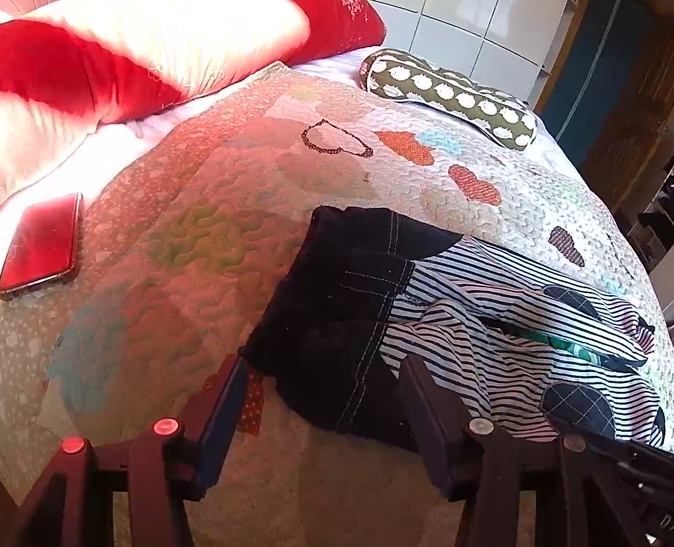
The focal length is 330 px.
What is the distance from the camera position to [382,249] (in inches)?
10.83

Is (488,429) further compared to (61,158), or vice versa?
(61,158)

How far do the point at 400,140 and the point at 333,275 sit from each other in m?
0.358

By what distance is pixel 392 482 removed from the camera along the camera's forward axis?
0.574 feet

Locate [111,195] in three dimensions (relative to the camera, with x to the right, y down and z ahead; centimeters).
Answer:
(-22.9, -8.0, 27.7)

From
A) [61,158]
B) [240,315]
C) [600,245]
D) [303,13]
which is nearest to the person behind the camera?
[240,315]

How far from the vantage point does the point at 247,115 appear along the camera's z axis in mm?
451

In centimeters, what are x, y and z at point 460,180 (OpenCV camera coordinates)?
(17.8, -13.3, 44.6)

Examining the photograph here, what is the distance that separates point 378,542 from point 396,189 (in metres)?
0.357

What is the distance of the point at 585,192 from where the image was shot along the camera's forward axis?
61.0cm

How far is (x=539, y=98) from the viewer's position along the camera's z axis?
83.96 inches

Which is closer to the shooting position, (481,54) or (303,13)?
(303,13)

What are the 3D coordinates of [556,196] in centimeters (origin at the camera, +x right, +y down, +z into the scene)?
(42.0, -14.7, 52.7)

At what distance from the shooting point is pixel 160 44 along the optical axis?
1.043ft

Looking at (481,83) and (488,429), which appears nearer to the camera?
(488,429)

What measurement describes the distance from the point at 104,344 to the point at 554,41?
3043 millimetres

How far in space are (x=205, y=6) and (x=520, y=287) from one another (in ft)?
1.869

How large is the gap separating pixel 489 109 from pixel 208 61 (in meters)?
0.555

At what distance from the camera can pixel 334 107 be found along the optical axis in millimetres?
534

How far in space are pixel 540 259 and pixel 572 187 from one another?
1.311ft

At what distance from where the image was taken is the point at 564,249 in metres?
0.410

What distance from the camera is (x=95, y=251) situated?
0.223 meters

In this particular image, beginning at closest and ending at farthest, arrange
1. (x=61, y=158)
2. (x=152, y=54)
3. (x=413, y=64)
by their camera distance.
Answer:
(x=61, y=158), (x=152, y=54), (x=413, y=64)
